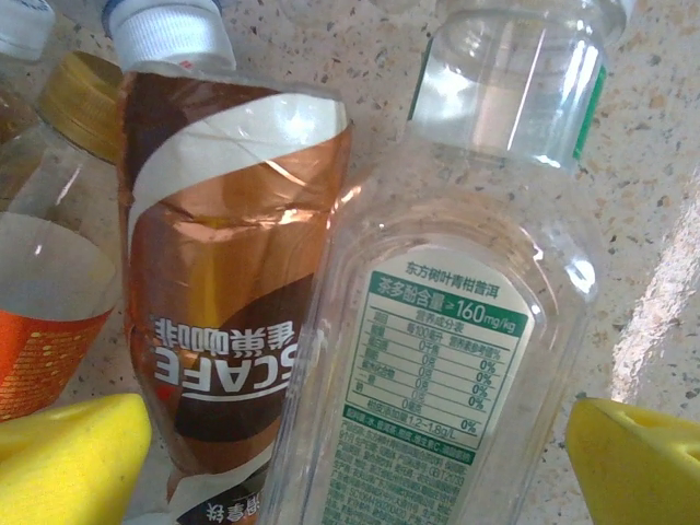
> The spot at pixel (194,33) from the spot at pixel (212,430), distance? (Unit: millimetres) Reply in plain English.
Looks like 107mm.
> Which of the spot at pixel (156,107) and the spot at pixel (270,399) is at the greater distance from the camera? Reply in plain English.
The spot at pixel (270,399) is further.
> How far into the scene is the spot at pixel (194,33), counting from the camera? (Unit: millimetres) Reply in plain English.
I'd say 115mm.
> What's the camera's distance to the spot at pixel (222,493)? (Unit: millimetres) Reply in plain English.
I'd estimate 128mm.
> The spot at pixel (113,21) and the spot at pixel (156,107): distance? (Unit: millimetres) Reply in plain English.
Somewhere around 48mm.
